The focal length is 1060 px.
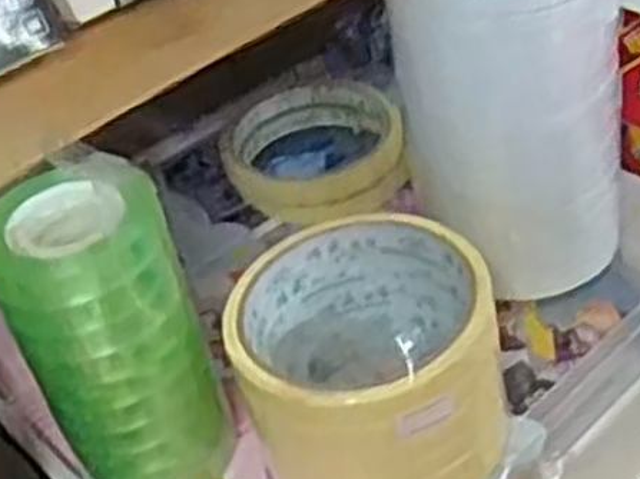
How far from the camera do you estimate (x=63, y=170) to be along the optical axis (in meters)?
0.346

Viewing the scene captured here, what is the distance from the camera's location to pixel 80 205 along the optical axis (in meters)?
0.341

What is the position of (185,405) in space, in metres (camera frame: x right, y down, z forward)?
(-0.045, 0.057, 0.378)

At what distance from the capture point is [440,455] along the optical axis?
0.352m

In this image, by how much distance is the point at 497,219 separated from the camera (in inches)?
16.62

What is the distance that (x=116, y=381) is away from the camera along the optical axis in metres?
0.364

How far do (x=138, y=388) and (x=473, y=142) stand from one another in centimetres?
15.1

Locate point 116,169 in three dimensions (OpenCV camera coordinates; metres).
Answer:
(-0.063, -0.023, 0.348)

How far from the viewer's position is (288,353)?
407 mm

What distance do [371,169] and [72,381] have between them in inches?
7.13

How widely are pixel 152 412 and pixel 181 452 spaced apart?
0.83 inches

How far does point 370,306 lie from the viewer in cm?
40.9

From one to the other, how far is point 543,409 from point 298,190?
0.521ft

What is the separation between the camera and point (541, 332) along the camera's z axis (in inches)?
16.61

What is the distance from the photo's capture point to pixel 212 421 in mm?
393

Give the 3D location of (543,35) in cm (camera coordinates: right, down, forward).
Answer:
(8.0, -7.3, 37.0)
